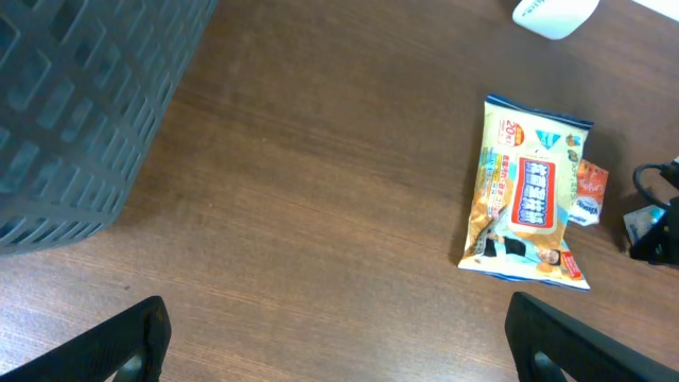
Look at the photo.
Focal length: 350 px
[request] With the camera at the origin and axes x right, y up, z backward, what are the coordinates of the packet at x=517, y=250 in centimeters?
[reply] (19.7, -6.6, -38.1)
